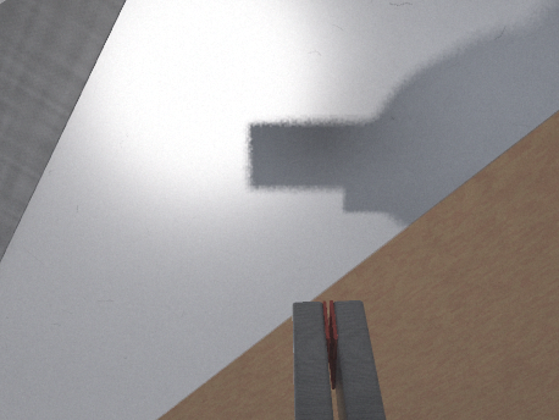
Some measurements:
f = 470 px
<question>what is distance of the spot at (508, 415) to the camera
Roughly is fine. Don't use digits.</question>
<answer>one hundred forty-nine centimetres</answer>
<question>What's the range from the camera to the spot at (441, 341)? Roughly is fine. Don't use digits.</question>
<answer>one hundred thirty-four centimetres</answer>
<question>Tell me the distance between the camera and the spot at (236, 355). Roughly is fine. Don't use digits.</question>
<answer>twenty-five centimetres</answer>
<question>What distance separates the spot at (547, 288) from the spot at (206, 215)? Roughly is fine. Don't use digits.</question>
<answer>one hundred twenty-nine centimetres</answer>
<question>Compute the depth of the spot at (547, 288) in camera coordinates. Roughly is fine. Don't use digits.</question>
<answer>one hundred twenty-three centimetres</answer>
